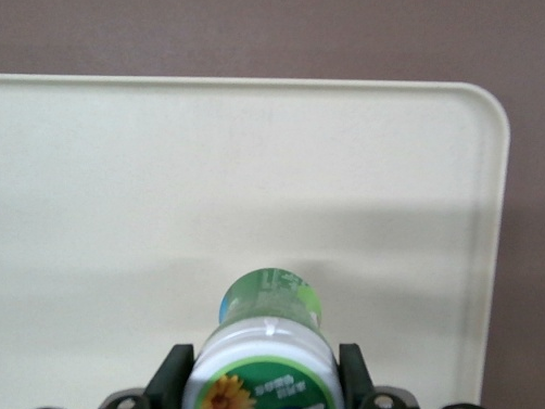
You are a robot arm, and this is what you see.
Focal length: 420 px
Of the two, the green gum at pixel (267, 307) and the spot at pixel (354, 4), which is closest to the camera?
green gum at pixel (267, 307)
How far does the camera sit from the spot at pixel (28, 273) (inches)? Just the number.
11.6
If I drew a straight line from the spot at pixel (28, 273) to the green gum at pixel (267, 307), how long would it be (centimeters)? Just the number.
21.8
